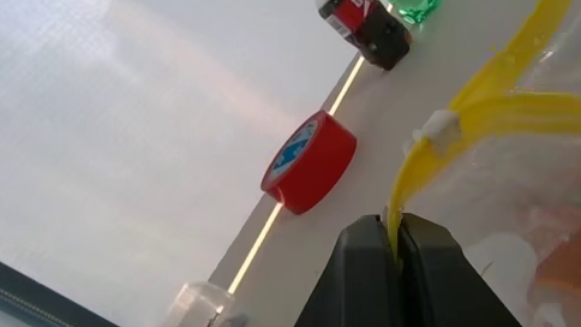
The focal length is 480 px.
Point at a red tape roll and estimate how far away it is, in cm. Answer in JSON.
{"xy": [309, 165], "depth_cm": 48.2}
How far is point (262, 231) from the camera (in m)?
0.590
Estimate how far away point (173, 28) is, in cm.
82.4
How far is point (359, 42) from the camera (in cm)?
58.5
